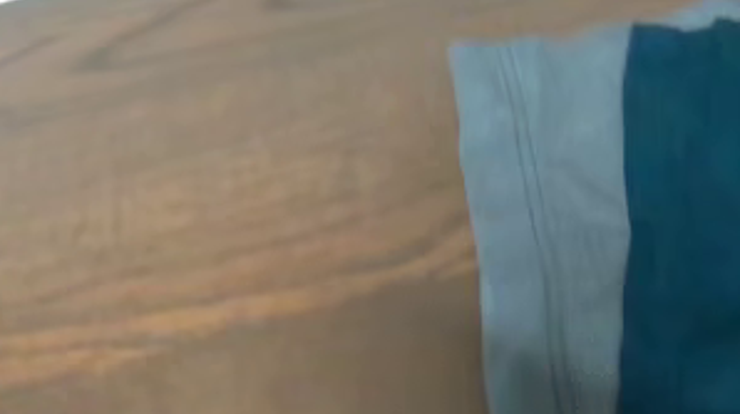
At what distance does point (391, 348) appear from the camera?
38.0 cm

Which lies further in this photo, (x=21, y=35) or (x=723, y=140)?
(x=21, y=35)

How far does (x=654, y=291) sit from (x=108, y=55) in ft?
1.274

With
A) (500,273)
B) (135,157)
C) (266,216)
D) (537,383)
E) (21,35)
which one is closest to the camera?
(537,383)

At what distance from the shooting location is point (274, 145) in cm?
47.6

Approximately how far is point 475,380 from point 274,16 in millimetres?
302

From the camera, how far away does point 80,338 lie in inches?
16.31

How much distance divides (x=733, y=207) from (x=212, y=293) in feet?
0.860

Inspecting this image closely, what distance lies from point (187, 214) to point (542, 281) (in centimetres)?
20.0

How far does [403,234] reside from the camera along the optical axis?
420 mm

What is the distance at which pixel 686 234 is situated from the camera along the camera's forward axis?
14.99 inches

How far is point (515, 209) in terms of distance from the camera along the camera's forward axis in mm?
414

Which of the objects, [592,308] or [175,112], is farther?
[175,112]

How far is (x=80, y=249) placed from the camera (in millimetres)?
453

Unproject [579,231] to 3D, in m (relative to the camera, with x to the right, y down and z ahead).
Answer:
(0.103, 0.013, 0.396)

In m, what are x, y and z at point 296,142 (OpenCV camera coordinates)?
(-0.042, -0.037, 0.473)

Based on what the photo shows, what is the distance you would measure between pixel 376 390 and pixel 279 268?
3.51 inches

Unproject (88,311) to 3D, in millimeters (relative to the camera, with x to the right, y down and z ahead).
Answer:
(-149, 55, 425)

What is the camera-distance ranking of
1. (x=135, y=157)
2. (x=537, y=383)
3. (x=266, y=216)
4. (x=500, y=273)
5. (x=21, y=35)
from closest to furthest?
(x=537, y=383), (x=500, y=273), (x=266, y=216), (x=135, y=157), (x=21, y=35)

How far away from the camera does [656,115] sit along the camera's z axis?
42.7 cm

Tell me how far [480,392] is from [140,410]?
16.2 centimetres

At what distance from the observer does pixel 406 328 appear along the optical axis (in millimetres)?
385

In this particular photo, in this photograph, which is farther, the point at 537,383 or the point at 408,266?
the point at 408,266
